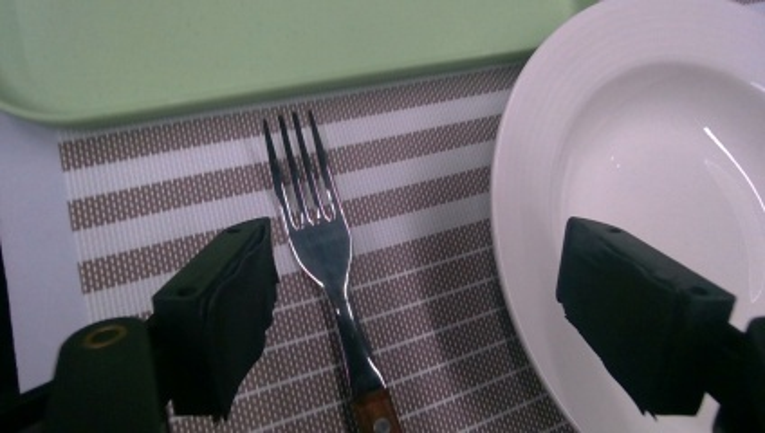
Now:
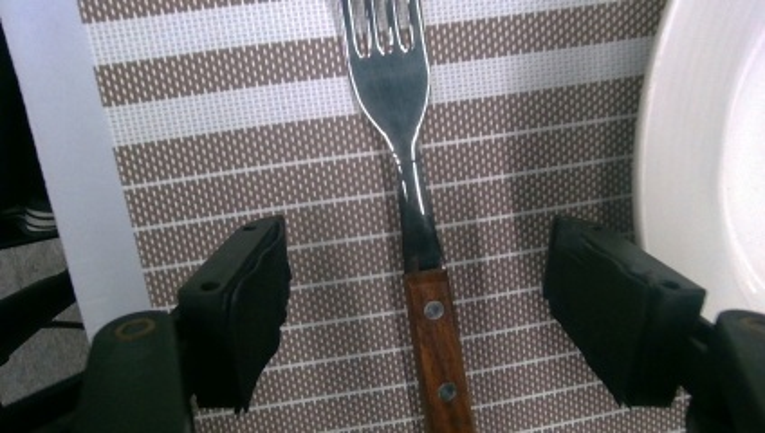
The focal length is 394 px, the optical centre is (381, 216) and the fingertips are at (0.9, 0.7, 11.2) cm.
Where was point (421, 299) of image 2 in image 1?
[369, 419]
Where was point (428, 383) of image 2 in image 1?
out of view
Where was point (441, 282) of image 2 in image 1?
[384, 399]
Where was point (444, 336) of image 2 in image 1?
out of view
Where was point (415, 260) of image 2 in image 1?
[360, 381]
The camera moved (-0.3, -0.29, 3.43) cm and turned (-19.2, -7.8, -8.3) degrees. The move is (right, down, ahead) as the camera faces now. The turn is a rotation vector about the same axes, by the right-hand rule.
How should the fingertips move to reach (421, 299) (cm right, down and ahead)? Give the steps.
In image 1: (369, 419)
Lens distortion: small
Without the rotation = (369, 419) rotated by (19.2, 7.8, 8.3) degrees = (404, 272)
Shift in y = 272 − 299 = -27 px
Pixels from centre = 272 − 216 = 56 px
Depth = (focal length × move down − pixels from centre × move ahead) ÷ shift = (394 × (-0.29) − 56 × 3.43) ÷ (-27) = (-114.26 − 192.08) ÷ (-27) = -306.34 ÷ (-27) = 11.3 cm
Right of the camera = (x − centre x) × depth ÷ focal length = (421 − 381) × 11.3 ÷ 394 = 1.1 cm
Down from the camera = (y − centre y) × depth ÷ focal length = (299 − 216) × 11.3 ÷ 394 = 2.4 cm
From the fingertips = (right, down, depth) − fingertips = (1.1, 2.4, 11.3) − (0.9, 0.7, 11.2) = (0.2, 1.7, 0.1) cm
If I closed now, would that point be between the fingertips? maybe
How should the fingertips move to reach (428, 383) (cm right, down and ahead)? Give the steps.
In image 1: out of view, so can't triangulate
Depth ≈ 11.9 cm
Right of the camera = (x − centre x) × depth ÷ focal length = (428 − 381) × 11.9 ÷ 394 = 1.4 cm
Down from the camera = (y − centre y) × depth ÷ focal length = (383 − 216) × 11.9 ÷ 394 = 5.0 cm
From the fingertips = (right, down, depth) − fingertips = (1.4, 5.0, 11.9) − (0.9, 0.7, 11.2) = (0.5, 4.3, 0.7) cm
If I closed now, would that point be between the fingertips? no
